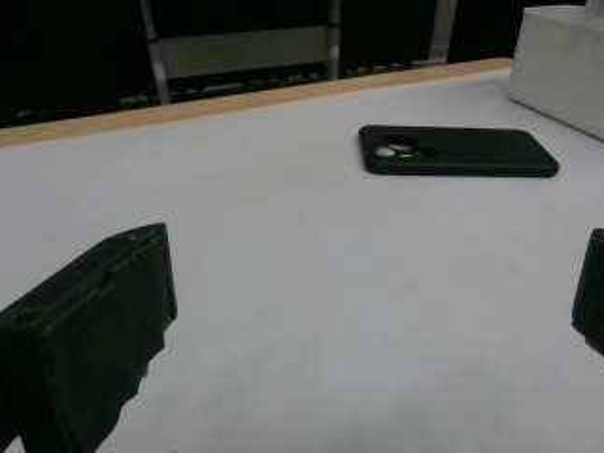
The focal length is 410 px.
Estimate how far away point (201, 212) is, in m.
0.278
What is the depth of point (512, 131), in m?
0.387
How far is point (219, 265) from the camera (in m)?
0.238
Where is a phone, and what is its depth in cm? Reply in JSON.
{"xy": [406, 150], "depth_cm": 35.0}
